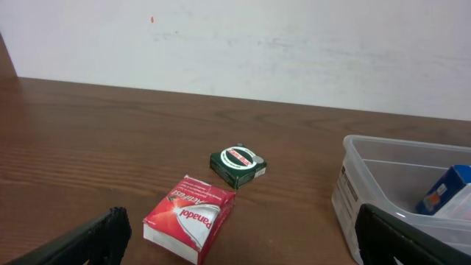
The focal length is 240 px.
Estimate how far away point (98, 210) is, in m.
0.290
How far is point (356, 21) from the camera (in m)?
0.519
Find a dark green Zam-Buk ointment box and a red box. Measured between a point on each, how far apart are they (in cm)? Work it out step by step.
Dark green Zam-Buk ointment box: at (238, 165), depth ≈ 34.7 cm
Red box: at (184, 221), depth ≈ 24.6 cm
Gap in the image plane ≈ 7.2 cm
Depth gap = 34.7 − 24.6 = 10.1 cm
Distance = √(gap in the image plane² + depth gap²) = √(7.2² + 10.1²) = 12.4 cm
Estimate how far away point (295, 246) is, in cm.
27.4
